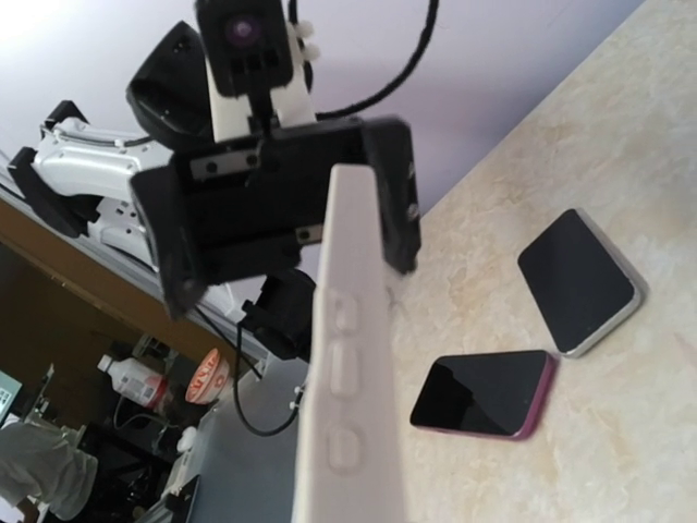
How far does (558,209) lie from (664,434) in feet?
0.850

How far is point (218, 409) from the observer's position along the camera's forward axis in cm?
101.2

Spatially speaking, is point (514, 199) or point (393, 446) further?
point (514, 199)

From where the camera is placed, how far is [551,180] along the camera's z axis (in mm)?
531

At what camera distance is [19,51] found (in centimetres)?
67.3

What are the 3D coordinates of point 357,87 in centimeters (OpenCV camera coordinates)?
(1.8, -22.3, 69.3)

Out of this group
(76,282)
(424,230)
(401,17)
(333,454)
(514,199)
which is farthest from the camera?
(76,282)

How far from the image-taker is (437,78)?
67.5 cm

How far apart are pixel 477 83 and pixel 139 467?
339.6cm

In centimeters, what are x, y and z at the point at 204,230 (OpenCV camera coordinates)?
(-6.9, -1.6, 27.2)

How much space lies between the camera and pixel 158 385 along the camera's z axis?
105.5 cm

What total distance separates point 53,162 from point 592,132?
511mm

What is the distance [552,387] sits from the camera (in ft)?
1.239

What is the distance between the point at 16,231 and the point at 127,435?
2.181 metres

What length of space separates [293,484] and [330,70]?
1.653ft

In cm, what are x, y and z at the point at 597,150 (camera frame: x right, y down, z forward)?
(24.0, -10.5, 49.2)

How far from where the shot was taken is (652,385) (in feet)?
1.003

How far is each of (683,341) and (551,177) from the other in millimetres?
267

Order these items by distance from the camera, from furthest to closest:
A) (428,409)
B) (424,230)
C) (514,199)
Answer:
(424,230)
(514,199)
(428,409)

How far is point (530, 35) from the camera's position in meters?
0.630

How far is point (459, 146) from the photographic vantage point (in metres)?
0.725

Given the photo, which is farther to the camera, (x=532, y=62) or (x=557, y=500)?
(x=532, y=62)

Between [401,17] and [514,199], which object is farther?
[401,17]
